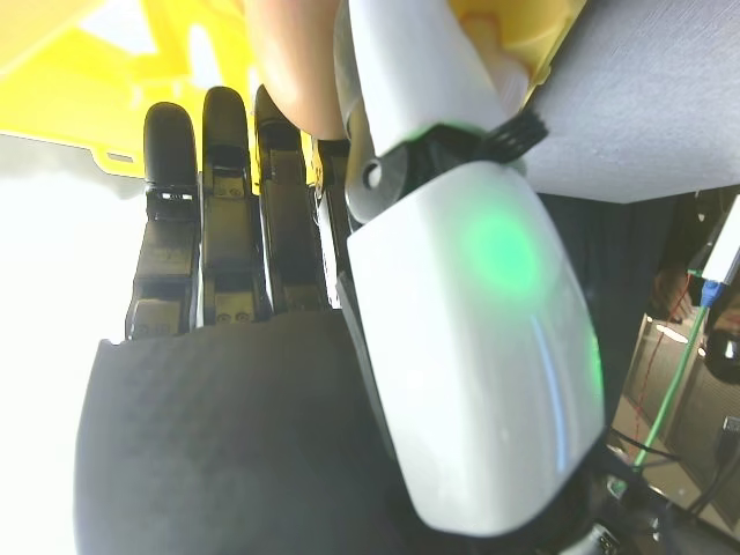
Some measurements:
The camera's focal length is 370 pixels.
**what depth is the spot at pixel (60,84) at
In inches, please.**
5.9 in.

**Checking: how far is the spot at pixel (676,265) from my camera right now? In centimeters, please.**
It's 102.7 cm away.

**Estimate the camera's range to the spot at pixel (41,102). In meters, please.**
It's roughly 0.143 m from the lens.

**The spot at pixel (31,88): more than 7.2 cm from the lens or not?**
yes

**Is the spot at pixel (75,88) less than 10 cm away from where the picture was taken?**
no

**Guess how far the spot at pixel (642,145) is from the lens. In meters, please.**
0.283 m or so.

